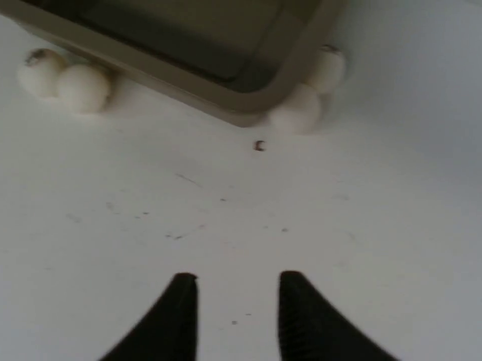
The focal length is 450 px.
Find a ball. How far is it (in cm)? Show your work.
Location: (83, 80)
Edge pixels: (57, 89), (111, 89)
Size in the image = 111 - 57 = 54 px
Actual size ≈ 4.3 cm
Distance = focal length × actual size / size in the image = 450 × 4.3 / 54 = 35.8 cm
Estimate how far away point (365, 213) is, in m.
0.35
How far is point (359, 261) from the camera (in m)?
0.34
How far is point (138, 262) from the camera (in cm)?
34.3
